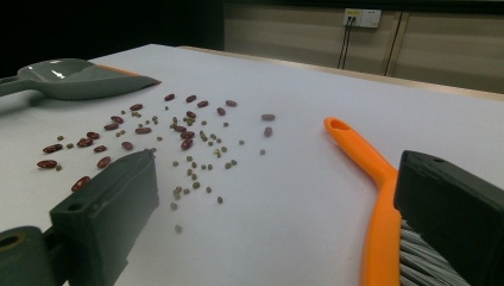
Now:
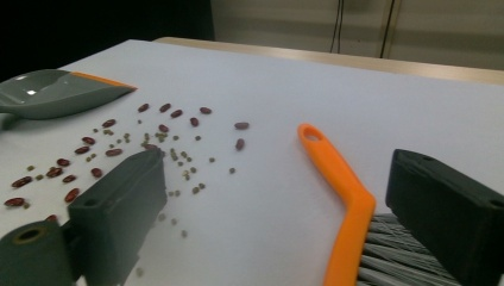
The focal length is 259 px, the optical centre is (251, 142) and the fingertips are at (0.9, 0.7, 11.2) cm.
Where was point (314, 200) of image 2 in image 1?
[345, 180]
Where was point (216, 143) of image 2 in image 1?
[245, 129]
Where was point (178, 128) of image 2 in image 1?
[206, 115]
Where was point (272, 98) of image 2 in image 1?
[295, 97]
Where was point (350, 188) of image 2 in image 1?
[381, 168]
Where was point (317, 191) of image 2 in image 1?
[347, 173]
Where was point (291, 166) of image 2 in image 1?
[320, 151]
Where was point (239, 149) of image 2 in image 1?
[268, 135]
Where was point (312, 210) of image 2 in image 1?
[344, 188]
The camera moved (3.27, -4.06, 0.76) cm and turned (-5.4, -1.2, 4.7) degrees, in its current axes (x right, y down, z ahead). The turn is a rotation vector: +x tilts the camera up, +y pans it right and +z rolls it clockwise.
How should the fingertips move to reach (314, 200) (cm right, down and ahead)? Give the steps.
Match in image 1: (345, 180)
Lens distortion: small
Corrected for the turn = (345, 180) rotated by (5.4, 1.2, -4.7) degrees = (352, 148)
Shift in y = 148 - 200 = -52 px
Pixels from centre = 148 - 142 = 6 px
Depth = (focal length · move down - pixels from centre · move ahead) / shift = (259 · (-4.06) - 6 · 0.76) / (-52) = (-1051.54 - 4.56) / (-52) = -1056.1 / (-52) = 20.3 cm
Right of the camera = (x - centre x) · depth / focal length = (314 - 251) · 20.3 / 259 = 4.9 cm
Down from the camera = (y - centre y) · depth / focal length = (200 - 142) · 20.3 / 259 = 4.5 cm
From the fingertips = (right, down, depth) - fingertips = (4.9, 4.5, 20.3) - (0.9, 0.7, 11.2) = (4.0, 3.8, 9.1) cm
Would closing now pinch that exact spot? no
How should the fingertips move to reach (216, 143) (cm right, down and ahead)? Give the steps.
Match in image 1: (245, 129)
Lens distortion: small
Corrected for the turn = (245, 129) rotated by (5.4, 1.2, -4.7) degrees = (248, 105)
Shift in y = 105 - 143 = -38 px
Pixels from centre = 105 - 142 = -37 px
Depth = (focal length · move down - pixels from centre · move ahead) / shift = (259 · (-4.06) - (-37) · 0.76) / (-38) = (-1051.54 - (-28.12)) / (-38) = -1023.42 / (-38) = 26.9 cm
Right of the camera = (x - centre x) · depth / focal length = (216 - 251) · 26.9 / 259 = -3.6 cm
Down from the camera = (y - centre y) · depth / focal length = (143 - 142) · 26.9 / 259 = 0.1 cm
From the fingertips = (right, down, depth) - fingertips = (-3.6, 0.1, 26.9) - (0.9, 0.7, 11.2) = (-4.5, -0.6, 15.7) cm
Would closing now pinch that exact spot? no
